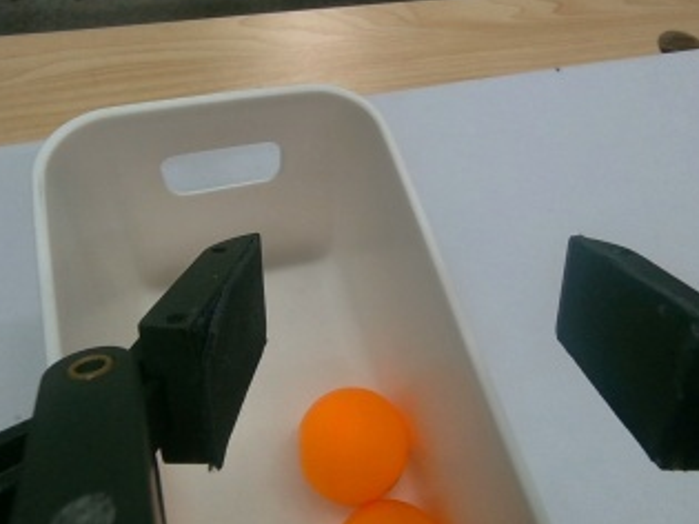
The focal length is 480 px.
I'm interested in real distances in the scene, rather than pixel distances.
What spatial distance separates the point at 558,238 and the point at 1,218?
0.277m

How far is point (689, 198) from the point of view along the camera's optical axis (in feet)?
0.929

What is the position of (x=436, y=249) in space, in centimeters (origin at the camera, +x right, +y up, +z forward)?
(2.4, 0.3, 13.2)

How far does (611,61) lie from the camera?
1.081ft

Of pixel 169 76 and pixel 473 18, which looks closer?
pixel 169 76

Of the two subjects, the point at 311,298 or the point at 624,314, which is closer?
the point at 624,314

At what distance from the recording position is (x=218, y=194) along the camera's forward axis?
182 mm

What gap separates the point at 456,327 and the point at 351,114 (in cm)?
7.8

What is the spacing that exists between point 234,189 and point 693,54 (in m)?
0.363

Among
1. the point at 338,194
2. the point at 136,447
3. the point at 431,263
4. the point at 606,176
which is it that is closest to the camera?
the point at 136,447

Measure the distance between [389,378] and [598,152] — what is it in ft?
0.663

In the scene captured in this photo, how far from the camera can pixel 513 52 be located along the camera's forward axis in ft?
1.159

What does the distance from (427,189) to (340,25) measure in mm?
158

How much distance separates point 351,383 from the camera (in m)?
0.208

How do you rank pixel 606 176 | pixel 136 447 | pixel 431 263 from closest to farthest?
pixel 136 447, pixel 431 263, pixel 606 176

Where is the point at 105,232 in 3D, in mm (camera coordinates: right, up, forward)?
(-84, 10, 168)

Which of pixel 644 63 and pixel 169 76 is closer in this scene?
pixel 169 76

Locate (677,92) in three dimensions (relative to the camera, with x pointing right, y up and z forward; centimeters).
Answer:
(22.8, 11.8, 32.4)

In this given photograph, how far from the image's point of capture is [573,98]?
1.011ft

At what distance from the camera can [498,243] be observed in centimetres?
25.3

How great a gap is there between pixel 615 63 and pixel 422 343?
29.2 centimetres

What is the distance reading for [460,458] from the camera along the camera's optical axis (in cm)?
14.0

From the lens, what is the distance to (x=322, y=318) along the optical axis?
219 millimetres
